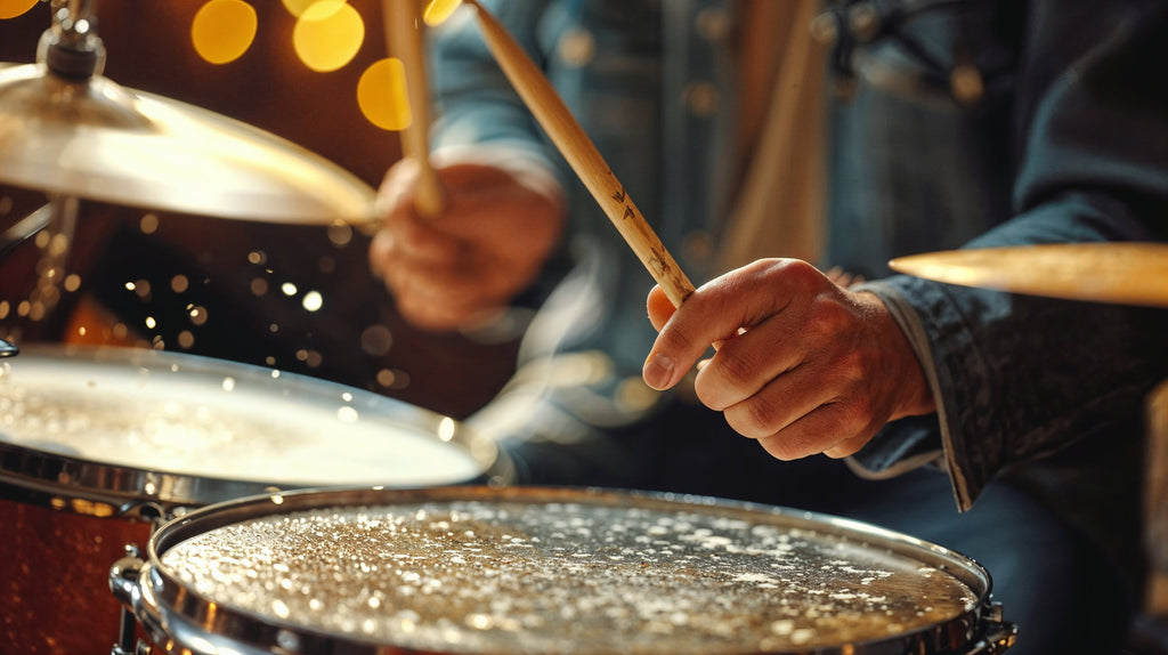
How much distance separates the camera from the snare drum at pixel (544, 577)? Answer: 58.1 centimetres
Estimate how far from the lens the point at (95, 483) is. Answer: 68.7 centimetres
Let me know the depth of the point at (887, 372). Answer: 69.5 centimetres
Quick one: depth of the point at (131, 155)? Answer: 78.3 centimetres
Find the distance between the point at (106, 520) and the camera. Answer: 68.8 centimetres
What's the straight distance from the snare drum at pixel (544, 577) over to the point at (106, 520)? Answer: 24.2 centimetres
